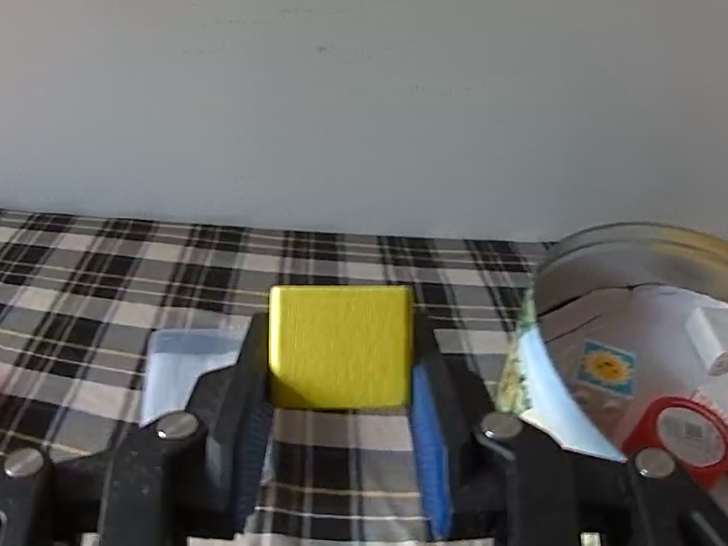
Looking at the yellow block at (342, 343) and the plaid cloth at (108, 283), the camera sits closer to the yellow block.
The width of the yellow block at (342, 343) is 0.027 m.
